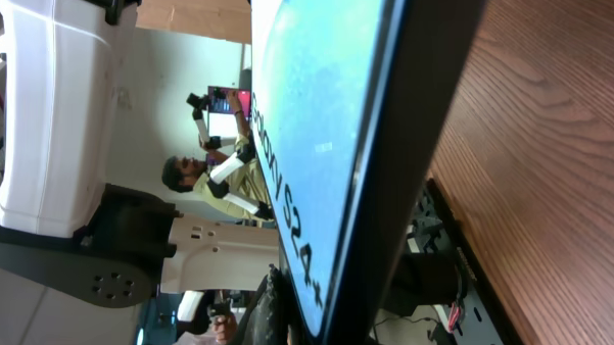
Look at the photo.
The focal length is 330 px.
**Question:** Depth of the surface at column 90, row 232 from the viewer?
A) 44.8 cm B) 26.7 cm
**Answer:** B) 26.7 cm

**Question:** I wonder if the surface at column 526, row 335 is further away from the camera than the surface at column 127, row 244.
A) No B) Yes
**Answer:** B) Yes

**Question:** What depth does the camera see the surface at column 554, row 227 at?
A) 31.7 cm B) 12.3 cm C) 19.7 cm D) 50.9 cm
**Answer:** A) 31.7 cm

**Question:** Of the two, the surface at column 397, row 295 and the surface at column 166, row 138, which is closest to the camera?
A) the surface at column 166, row 138 B) the surface at column 397, row 295
**Answer:** B) the surface at column 397, row 295

